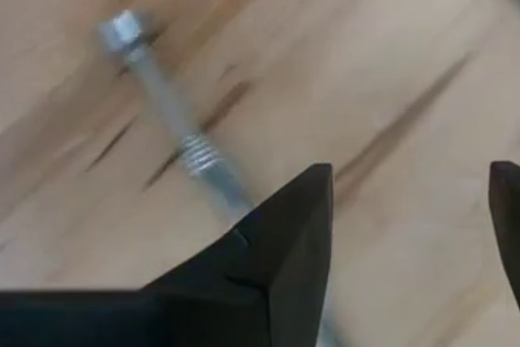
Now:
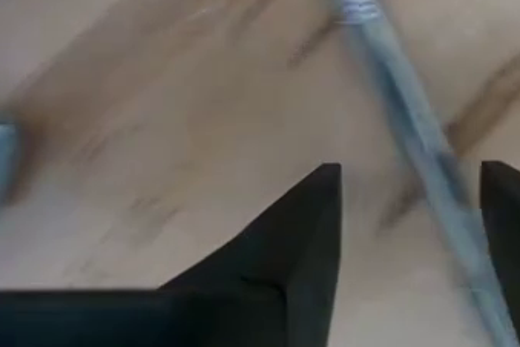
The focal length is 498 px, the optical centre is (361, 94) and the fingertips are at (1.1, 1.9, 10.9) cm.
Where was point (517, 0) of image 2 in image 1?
[343, 119]
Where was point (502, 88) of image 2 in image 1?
[336, 190]
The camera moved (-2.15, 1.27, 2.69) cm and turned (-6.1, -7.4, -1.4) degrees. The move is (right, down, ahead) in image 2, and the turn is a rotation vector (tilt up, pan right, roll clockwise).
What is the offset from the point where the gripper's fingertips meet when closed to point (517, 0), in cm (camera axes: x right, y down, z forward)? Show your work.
In image 1: (343, 119)
Lens distortion: small
Without the rotation = (343, 119) rotated by (6.1, 7.4, 1.4) degrees = (408, 66)
Disparity in x = 408 - 517 = -109 px
Pixels from centre = 408 - 361 = 47 px
Depth = (focal length * move right - pixels from centre * move ahead) / disparity = (498 * (-2.15) - 47 * 2.69) / (-109) = (-1070.7 - 126.43) / (-109) = -1197.13 / (-109) = 11.0 cm
Right of the camera = (x - centre x) * depth / focal length = (517 - 361) * 11.0 / 498 = 3.4 cm
Down from the camera = (y - centre y) * depth / focal length = (0 - 94) * 11.0 / 498 = -2.1 cm
From the fingertips = (right, down, depth) - fingertips = (3.4, -2.1, 11.0) - (1.1, 1.9, 10.9) = (2.3, -4.0, 0.1) cm
Would closing now pinch that exact spot? no
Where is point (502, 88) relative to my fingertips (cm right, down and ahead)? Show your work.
In image 1: (336, 190)
Lens distortion: small
Without the rotation = (336, 190) rotated by (6.1, 7.4, 1.4) degrees = (399, 136)
Disparity in x = 399 - 502 = -103 px
Pixels from centre = 399 - 361 = 38 px
Depth = (focal length * move right - pixels from centre * move ahead) / disparity = (498 * (-2.15) - 38 * 2.69) / (-103) = (-1070.7 - 102.22) / (-103) = -1172.92 / (-103) = 11.4 cm
Right of the camera = (x - centre x) * depth / focal length = (502 - 361) * 11.4 / 498 = 3.2 cm
Down from the camera = (y - centre y) * depth / focal length = (88 - 94) * 11.4 / 498 = -0.1 cm
From the fingertips = (right, down, depth) - fingertips = (3.2, -0.1, 11.4) - (1.1, 1.9, 10.9) = (2.1, -2.0, 0.5) cm
Would closing now pinch that exact spot? maybe
